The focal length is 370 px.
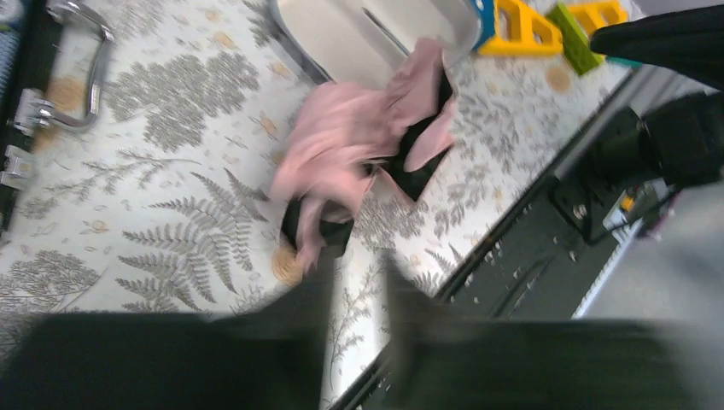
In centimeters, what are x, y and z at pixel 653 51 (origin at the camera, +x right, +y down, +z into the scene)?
(9.6, -5.2, 12.0)

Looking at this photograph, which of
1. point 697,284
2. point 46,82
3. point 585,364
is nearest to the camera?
point 585,364

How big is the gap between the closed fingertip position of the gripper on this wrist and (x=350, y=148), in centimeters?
15.0

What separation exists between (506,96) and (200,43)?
342 millimetres

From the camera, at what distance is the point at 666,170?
0.354 m

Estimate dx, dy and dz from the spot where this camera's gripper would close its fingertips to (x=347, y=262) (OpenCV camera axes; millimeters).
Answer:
(-13, 31, 194)

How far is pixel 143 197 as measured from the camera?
30.5 centimetres

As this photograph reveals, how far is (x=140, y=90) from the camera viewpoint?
32.1cm

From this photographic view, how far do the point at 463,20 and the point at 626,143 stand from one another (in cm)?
22.7

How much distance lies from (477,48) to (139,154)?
361 mm

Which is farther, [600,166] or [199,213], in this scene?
[600,166]

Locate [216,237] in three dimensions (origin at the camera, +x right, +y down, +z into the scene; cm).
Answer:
(-12.7, 2.4, 31.5)

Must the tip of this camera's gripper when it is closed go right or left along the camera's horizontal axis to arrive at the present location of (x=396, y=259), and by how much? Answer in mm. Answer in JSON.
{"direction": "right", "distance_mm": 34}

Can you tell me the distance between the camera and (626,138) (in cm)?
40.8

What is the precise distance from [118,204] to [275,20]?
0.232 metres

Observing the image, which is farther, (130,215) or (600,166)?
(600,166)

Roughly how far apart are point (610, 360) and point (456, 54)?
44.5 centimetres

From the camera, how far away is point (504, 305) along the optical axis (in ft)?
1.250

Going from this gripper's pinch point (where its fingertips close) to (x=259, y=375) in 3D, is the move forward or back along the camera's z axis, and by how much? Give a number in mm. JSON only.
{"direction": "back", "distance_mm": 107}

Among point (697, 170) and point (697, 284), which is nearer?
point (697, 170)

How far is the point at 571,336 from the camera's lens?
0.110ft

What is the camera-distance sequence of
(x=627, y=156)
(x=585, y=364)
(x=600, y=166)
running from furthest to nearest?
(x=600, y=166) > (x=627, y=156) > (x=585, y=364)

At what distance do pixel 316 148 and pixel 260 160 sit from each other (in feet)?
0.285

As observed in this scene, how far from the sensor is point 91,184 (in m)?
0.296

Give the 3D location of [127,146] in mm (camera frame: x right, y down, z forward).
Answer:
(-201, -53, 309)

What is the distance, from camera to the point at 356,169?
0.917 feet

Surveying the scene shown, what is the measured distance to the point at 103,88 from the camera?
312 mm
